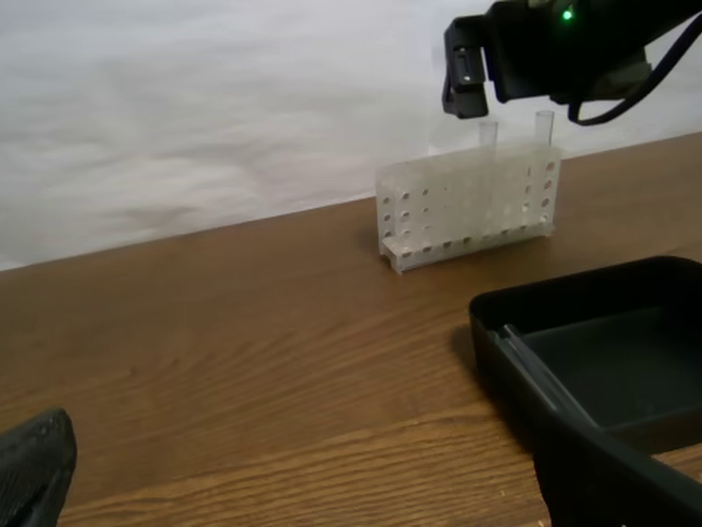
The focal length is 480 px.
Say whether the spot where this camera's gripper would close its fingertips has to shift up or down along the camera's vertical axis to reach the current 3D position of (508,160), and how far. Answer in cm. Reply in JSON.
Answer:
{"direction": "up", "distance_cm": 13.5}

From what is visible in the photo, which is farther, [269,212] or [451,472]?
[269,212]

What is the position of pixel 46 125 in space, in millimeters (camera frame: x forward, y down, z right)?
(512, -160, -352)

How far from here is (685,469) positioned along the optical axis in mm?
283

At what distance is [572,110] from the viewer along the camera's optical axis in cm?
33.6

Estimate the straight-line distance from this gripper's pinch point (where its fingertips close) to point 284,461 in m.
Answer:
0.226

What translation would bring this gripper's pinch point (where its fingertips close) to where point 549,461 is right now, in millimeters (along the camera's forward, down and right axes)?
(-2, 2, 48)

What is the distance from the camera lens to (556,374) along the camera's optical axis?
13.88 inches

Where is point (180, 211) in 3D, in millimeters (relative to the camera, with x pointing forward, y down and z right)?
(600, -68, -223)

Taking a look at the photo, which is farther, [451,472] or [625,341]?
[625,341]

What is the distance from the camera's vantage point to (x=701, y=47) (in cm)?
70.1

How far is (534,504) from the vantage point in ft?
0.879

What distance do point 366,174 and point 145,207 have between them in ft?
0.965

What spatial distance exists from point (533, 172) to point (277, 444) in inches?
13.87

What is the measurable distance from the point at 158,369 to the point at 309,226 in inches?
10.98

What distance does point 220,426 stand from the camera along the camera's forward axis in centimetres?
32.7

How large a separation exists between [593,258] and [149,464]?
43.2 cm

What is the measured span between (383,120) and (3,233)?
505 mm

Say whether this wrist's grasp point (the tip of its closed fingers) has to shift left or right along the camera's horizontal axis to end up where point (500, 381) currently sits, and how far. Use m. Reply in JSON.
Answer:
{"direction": "right", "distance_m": 0.110}

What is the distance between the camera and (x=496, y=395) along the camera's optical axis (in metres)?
0.338

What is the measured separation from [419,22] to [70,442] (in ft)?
1.962

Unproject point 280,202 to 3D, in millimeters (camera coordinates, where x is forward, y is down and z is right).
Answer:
(632, -82, -96)

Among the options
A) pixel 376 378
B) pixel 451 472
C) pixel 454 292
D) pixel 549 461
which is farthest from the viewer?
pixel 454 292

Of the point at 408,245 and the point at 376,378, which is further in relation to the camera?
the point at 408,245

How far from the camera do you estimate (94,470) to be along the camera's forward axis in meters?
0.300

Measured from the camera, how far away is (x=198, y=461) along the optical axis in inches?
11.93

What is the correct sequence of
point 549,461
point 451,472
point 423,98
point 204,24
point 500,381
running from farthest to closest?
point 423,98, point 204,24, point 500,381, point 451,472, point 549,461
